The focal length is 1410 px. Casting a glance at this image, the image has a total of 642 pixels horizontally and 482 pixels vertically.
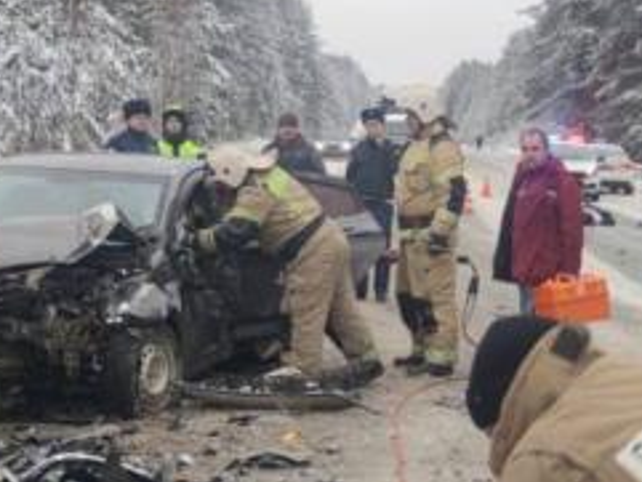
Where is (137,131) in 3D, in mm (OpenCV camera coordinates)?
(-1655, -980, 13010)

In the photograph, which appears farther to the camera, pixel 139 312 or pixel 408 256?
pixel 408 256

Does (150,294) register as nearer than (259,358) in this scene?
Yes

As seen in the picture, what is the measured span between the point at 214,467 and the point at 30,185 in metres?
3.08

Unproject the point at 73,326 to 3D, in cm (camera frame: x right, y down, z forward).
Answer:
(-142, 49, 819)

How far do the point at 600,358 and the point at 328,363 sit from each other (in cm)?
876

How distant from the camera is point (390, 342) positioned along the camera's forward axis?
1205 centimetres

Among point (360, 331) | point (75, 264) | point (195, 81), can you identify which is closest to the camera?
point (75, 264)

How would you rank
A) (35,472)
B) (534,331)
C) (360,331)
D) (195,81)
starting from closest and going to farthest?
(534,331), (35,472), (360,331), (195,81)

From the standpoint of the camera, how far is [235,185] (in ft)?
31.2

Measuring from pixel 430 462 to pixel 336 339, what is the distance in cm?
252

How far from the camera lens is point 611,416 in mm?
2007

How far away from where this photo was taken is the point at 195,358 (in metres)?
9.23

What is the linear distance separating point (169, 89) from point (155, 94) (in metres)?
1.88

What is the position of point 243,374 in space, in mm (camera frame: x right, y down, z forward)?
(-565, 980, 10373)

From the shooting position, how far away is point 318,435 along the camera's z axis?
8408 mm

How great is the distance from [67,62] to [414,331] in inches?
587

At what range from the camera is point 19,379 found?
8.40 metres

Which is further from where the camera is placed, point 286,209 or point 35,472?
point 286,209

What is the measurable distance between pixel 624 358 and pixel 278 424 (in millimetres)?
6548

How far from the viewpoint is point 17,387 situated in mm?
8512

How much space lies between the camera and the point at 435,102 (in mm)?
11176

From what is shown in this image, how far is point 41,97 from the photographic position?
72.7ft
